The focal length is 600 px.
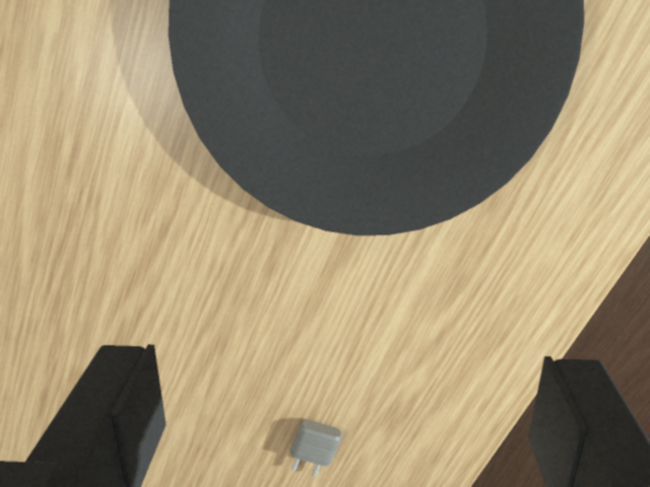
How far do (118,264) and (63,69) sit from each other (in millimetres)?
147

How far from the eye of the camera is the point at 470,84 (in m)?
0.390

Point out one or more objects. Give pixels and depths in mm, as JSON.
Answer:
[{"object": "charger", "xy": [315, 444], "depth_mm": 505}, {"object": "plate", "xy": [374, 100], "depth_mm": 397}]

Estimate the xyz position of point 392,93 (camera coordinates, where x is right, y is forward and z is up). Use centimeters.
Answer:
(4.5, 39.4, 9.9)

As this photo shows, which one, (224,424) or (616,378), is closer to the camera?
(224,424)

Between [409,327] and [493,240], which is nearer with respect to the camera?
[493,240]

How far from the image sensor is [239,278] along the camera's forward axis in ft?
1.512

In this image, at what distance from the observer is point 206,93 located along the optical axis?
0.388 m

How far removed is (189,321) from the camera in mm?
479

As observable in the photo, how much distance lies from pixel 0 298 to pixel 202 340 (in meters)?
0.165

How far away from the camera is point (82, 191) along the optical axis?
43.7cm

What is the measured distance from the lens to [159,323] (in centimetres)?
48.1

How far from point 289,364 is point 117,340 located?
0.143 m

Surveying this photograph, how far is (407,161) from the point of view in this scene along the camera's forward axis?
0.410 m

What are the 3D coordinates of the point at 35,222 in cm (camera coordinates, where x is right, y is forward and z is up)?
(-21.9, 44.9, 1.6)

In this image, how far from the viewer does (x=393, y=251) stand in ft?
1.461

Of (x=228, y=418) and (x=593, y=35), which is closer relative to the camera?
(x=593, y=35)
